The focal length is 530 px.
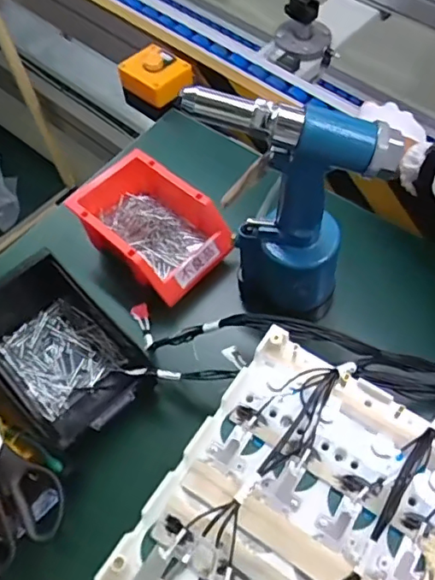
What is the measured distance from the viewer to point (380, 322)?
784 millimetres

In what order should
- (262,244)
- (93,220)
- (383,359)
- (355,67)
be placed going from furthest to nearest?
1. (355,67)
2. (93,220)
3. (262,244)
4. (383,359)

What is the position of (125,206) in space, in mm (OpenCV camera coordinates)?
(-107, -99, 639)

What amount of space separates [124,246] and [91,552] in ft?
0.928

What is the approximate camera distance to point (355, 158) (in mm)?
384

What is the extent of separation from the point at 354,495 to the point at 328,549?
0.036 m

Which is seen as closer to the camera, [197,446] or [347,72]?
[197,446]

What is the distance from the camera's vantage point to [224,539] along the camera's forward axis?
340mm

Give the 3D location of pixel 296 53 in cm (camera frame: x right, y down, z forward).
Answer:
(15.1, -44.8, 97.9)

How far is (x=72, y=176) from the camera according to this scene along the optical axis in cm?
166.7

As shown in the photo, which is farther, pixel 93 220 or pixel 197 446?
pixel 93 220

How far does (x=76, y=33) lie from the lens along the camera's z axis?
1074mm

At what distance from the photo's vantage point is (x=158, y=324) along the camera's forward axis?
0.602 metres

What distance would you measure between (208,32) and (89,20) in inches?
33.80

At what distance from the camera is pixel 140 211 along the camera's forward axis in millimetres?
627

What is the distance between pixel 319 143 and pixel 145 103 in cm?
48.7

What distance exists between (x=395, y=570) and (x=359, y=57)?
122.1 centimetres

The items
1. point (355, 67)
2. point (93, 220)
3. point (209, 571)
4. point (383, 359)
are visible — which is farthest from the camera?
point (355, 67)

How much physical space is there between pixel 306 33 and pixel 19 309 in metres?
0.761

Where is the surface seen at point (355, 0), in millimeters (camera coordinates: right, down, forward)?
(300, -629, 1106)

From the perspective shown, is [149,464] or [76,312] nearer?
[149,464]

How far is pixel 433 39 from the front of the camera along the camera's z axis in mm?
1068

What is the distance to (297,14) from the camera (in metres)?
0.977
